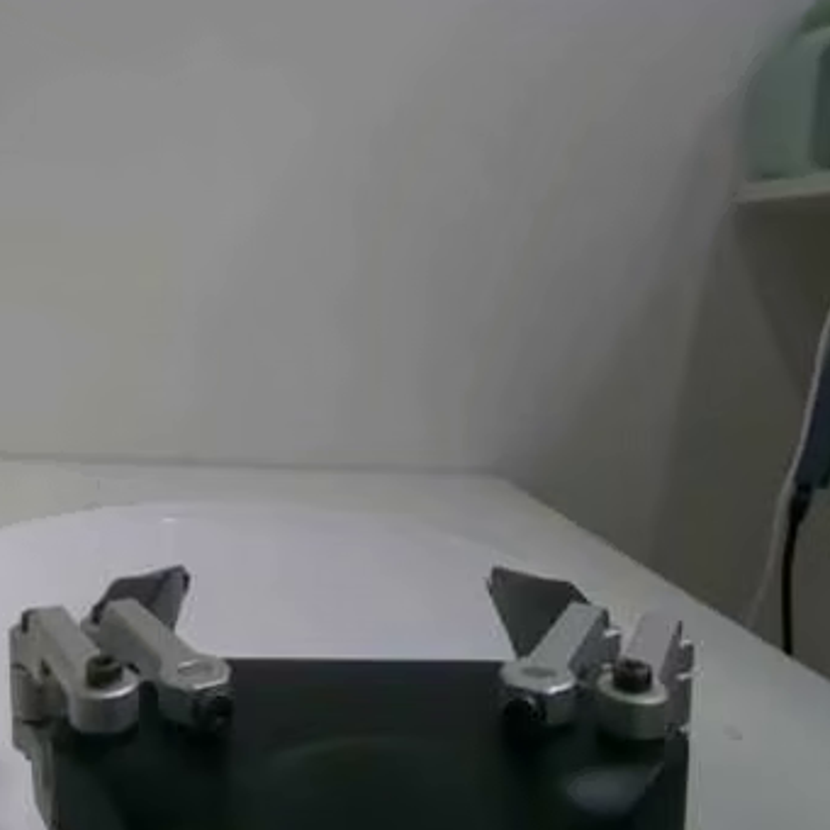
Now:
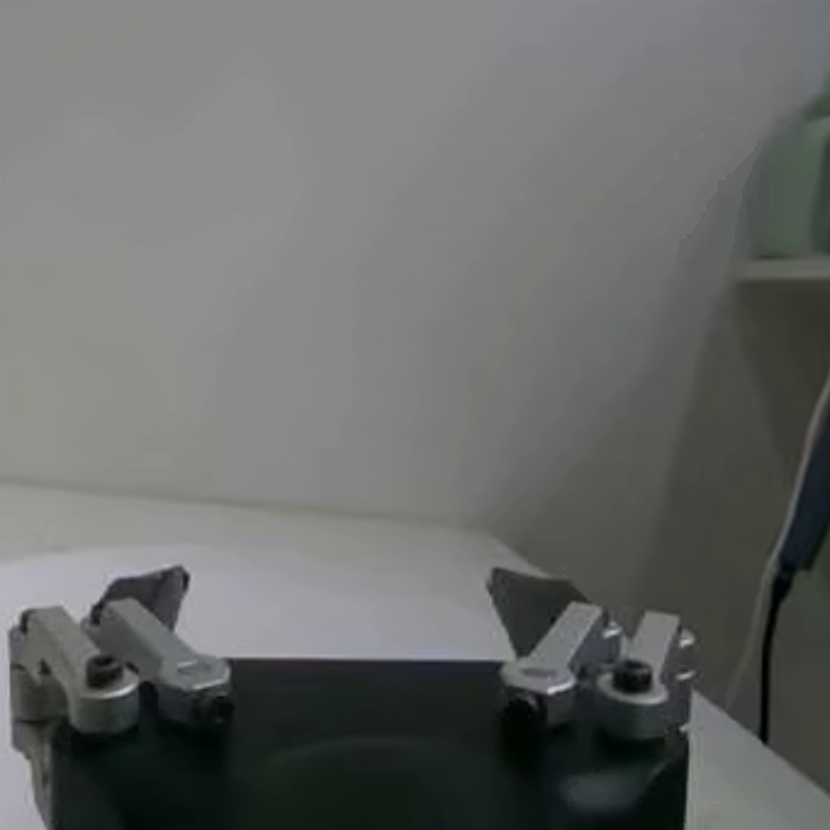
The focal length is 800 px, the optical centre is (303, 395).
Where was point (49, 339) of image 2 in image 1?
[41, 308]
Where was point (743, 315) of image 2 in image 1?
[745, 236]
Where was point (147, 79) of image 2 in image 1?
[119, 32]
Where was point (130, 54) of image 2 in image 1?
[100, 8]
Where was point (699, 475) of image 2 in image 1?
[708, 405]
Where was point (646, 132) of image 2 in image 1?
[635, 56]
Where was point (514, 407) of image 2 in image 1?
[517, 347]
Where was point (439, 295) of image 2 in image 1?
[433, 238]
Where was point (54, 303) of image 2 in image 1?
[43, 270]
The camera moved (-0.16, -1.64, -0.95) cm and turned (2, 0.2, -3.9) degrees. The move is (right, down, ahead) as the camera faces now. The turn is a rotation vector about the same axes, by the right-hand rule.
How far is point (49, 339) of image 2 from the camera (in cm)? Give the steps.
Same point in image 1: (41, 308)
Lens distortion: small
Corrected for the turn = (41, 308) rotated by (-2, -0.2, 3.9) degrees = (44, 318)
Shift in y = 318 − 339 = -21 px
Pixels from centre = 318 − 395 = -77 px
Depth = (focal length × move down − pixels from centre × move ahead) / shift = (800 × (-1.64) − (-77) × (-0.95)) / (-21) = (-1312 − 73.15) / (-21) = -1385.15 / (-21) = 66.0 cm
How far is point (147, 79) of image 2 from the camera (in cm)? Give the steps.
Same point in image 1: (119, 32)
Lens distortion: small
Corrected for the turn = (119, 32) rotated by (-2, -0.2, 3.9) degrees = (143, 53)
Shift in y = 53 − 79 = -26 px
Pixels from centre = 53 − 395 = -342 px
Depth = (focal length × move down − pixels from centre × move ahead) / shift = (800 × (-1.64) − (-342) × (-0.95)) / (-26) = (-1312 − 324.9) / (-26) = -1636.9 / (-26) = 63.0 cm
